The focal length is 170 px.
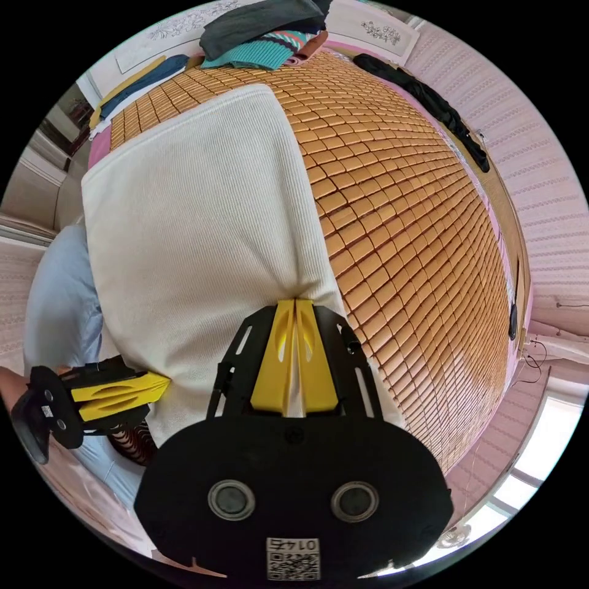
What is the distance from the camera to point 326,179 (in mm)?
214

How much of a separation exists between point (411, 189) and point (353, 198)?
0.160 m

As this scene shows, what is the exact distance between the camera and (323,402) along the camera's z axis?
6.0cm

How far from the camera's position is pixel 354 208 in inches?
8.78

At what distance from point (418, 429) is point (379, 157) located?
0.582m

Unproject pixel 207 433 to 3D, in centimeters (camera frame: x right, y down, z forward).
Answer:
(-2.9, 4.4, 4.2)

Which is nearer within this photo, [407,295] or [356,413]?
[356,413]

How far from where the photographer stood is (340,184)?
0.219m

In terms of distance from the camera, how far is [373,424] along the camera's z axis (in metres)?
0.045

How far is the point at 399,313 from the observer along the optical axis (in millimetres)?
242

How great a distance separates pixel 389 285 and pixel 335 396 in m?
0.224

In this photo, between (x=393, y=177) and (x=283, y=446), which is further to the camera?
(x=393, y=177)

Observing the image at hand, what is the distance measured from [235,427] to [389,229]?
30.0cm

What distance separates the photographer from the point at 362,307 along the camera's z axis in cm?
22.3

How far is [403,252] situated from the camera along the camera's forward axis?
0.248 metres

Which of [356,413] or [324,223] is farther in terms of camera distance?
[324,223]

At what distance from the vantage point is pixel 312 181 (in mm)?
210

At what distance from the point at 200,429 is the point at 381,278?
260 mm

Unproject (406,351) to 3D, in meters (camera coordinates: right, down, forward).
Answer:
(0.184, 0.085, 0.245)

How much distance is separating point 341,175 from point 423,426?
54.0cm

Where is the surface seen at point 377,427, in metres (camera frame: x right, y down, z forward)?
(0.027, 0.042, 0.044)
